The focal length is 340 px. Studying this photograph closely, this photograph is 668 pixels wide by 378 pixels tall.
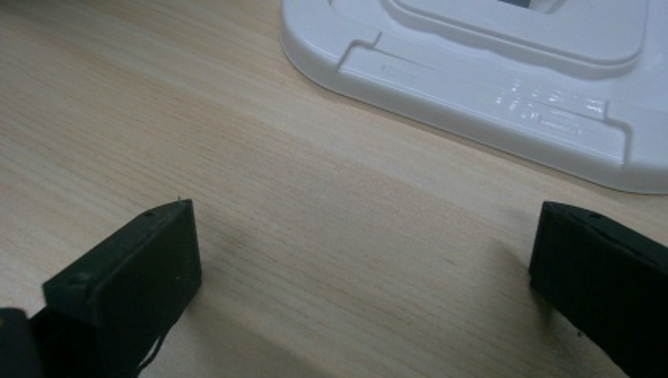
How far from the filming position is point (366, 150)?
117 millimetres

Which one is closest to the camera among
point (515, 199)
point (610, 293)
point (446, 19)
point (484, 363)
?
point (610, 293)

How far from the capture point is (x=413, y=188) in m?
0.11

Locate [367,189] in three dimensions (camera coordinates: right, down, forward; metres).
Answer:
(0.011, 0.000, 0.110)

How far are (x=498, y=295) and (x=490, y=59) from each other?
85mm

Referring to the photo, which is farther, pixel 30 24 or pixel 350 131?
pixel 30 24

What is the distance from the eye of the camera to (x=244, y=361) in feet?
0.29

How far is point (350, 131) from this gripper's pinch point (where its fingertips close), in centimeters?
2.8

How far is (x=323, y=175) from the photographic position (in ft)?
0.37

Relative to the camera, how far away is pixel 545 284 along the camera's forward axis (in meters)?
0.08

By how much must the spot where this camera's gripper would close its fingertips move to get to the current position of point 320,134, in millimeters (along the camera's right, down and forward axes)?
(-13, -25, 7)

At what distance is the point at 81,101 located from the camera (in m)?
0.13

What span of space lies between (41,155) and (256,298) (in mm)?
91

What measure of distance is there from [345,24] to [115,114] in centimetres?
9.1

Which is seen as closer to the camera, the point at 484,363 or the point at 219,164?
the point at 484,363

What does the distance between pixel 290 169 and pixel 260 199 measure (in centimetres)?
1.4

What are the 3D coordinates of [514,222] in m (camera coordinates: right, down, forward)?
(0.056, 0.011, 0.105)

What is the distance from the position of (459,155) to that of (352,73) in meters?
0.05

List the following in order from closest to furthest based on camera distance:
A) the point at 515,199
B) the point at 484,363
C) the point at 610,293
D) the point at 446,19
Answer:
the point at 610,293, the point at 484,363, the point at 515,199, the point at 446,19

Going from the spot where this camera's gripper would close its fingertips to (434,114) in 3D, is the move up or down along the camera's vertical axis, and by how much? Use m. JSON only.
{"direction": "up", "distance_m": 0.032}

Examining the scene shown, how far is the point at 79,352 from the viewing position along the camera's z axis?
0.05m

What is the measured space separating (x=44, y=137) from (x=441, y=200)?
138mm

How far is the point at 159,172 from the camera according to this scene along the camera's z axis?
0.372 feet

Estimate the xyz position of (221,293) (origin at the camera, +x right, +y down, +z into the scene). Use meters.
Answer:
(-0.031, 0.029, 0.096)

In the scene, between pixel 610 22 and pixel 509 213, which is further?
pixel 610 22

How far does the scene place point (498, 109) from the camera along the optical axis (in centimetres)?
11.2

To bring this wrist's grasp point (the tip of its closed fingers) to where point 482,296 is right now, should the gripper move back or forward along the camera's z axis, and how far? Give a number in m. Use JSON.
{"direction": "back", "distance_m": 0.017}
